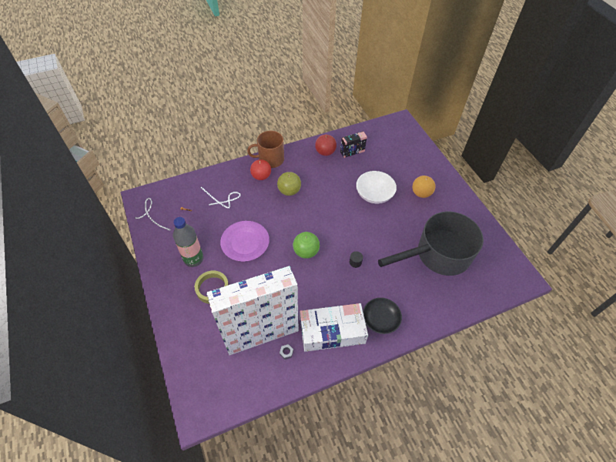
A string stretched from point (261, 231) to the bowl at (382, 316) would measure 0.45 m.
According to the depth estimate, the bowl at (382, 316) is 1.25 m from the camera.
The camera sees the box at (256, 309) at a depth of 1.03 m.
